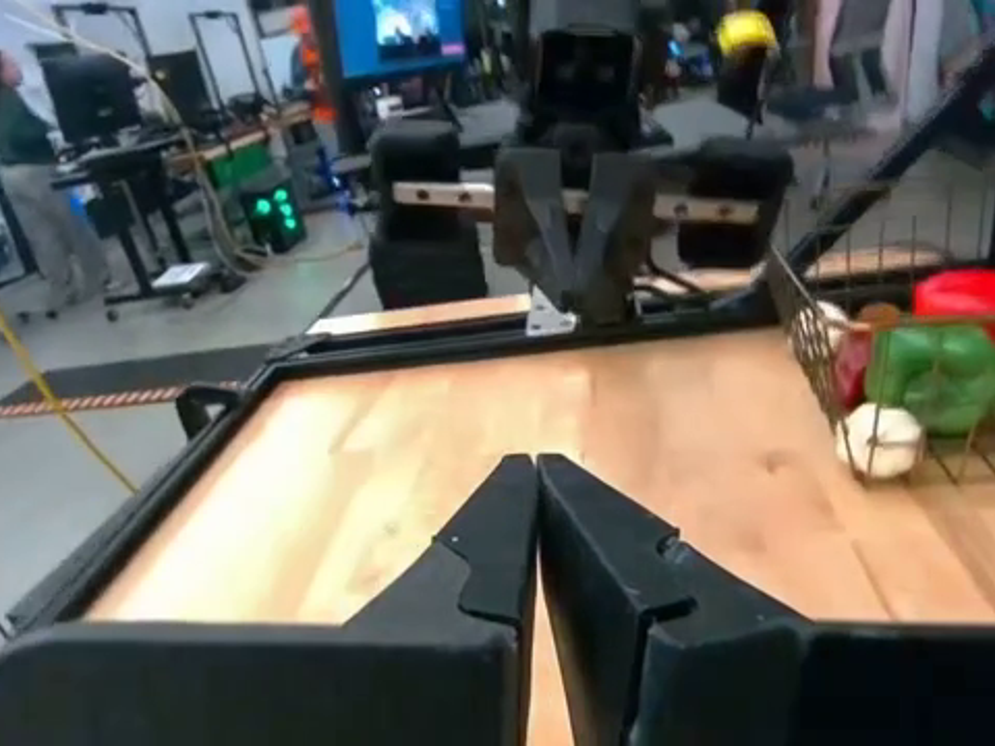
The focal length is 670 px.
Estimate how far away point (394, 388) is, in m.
0.688
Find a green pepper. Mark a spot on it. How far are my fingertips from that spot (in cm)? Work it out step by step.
Where the fingertips would meet: pixel (535, 497), depth ≈ 11.0 cm
Green pepper: pixel (935, 374), depth ≈ 42.1 cm
Ahead = object depth − fingertip depth = 42.1 − 11.0 = 31.1 cm
Right of the fingertips ≈ 28.2 cm
Down from the fingertips ≈ -2.3 cm
Straight-line distance = √(ahead² + right² + down²) = √(31.1² + 28.2² + (-2.3)²) = 42.0 cm
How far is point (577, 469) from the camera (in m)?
0.099
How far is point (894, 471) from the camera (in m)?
0.416
